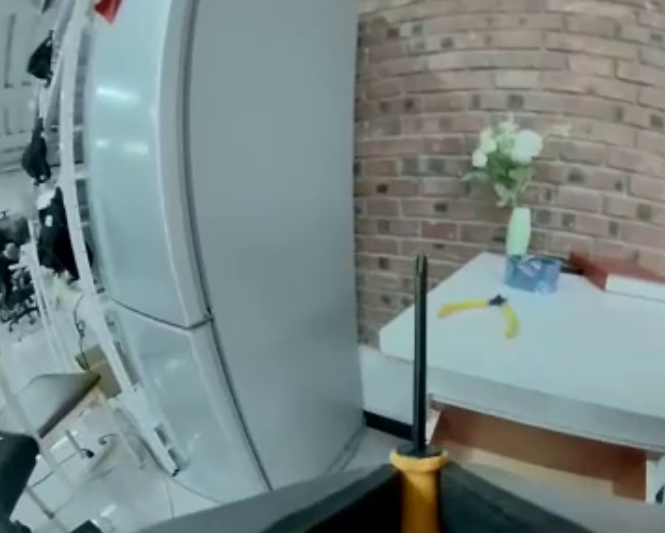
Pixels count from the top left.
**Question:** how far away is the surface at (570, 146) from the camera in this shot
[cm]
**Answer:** 53.3

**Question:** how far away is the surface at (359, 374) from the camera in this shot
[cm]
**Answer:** 98.8

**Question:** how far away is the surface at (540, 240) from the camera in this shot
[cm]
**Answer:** 61.0

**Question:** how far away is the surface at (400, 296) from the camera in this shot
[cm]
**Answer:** 89.3

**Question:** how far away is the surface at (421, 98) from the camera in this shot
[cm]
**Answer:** 74.9

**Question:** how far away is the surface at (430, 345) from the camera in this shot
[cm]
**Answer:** 22.9

